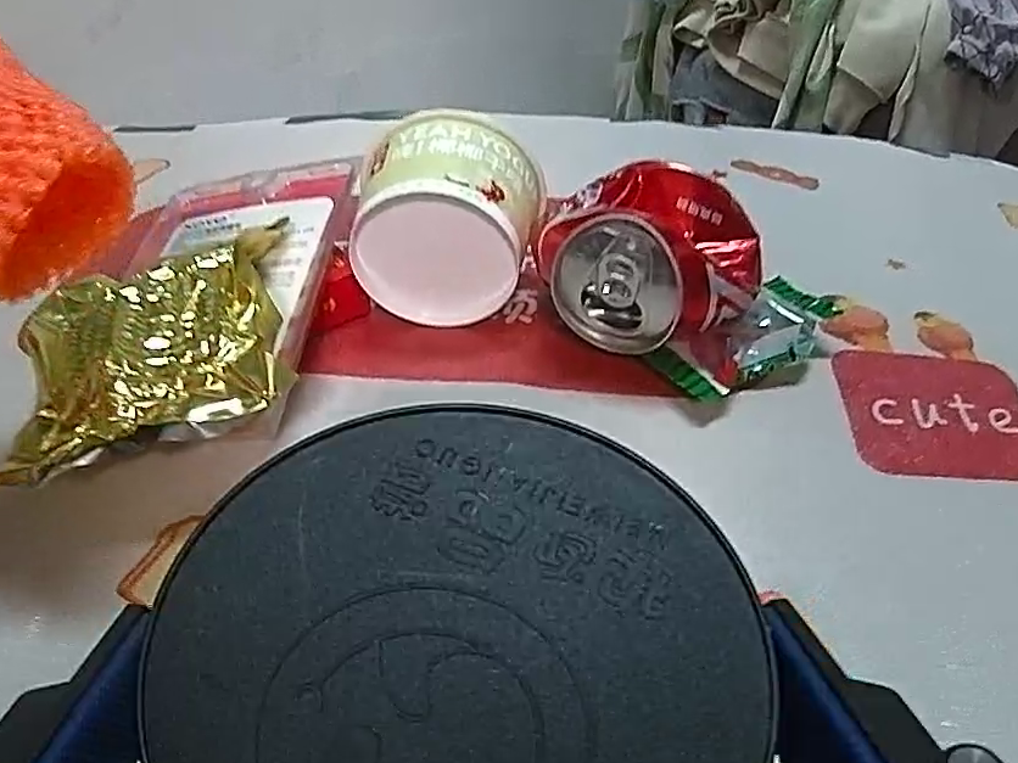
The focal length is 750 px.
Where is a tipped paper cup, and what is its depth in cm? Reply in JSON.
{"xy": [446, 216], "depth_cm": 28.8}
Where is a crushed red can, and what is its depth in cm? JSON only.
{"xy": [628, 258], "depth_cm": 26.3}
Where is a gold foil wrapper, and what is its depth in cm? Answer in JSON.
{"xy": [156, 359], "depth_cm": 24.4}
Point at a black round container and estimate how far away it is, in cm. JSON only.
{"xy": [453, 724], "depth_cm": 9.2}
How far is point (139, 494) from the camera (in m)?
0.260
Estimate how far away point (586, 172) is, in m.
0.455
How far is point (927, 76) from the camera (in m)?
0.592
